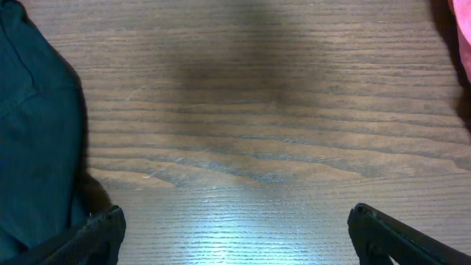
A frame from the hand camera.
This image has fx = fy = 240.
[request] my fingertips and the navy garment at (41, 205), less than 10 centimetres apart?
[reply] No
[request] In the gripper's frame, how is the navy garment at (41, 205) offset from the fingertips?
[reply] 14.9 centimetres to the left, 5.7 centimetres down, 6.7 centimetres forward
